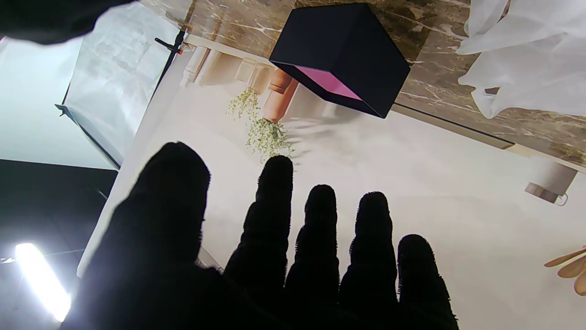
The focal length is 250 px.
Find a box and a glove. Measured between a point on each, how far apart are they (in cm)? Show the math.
Box: pixel (341, 59), depth ≈ 25.5 cm
Glove: pixel (526, 68), depth ≈ 19.5 cm
Gap across the image ≈ 14.0 cm
Depth gap = 25.5 - 19.5 = 6.0 cm
Straight-line distance = √(gap across the image² + depth gap²) = √(14.0² + 6.0²) = 15.2 cm
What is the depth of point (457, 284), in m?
0.485
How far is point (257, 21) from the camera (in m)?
0.445
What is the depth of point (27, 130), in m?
2.208
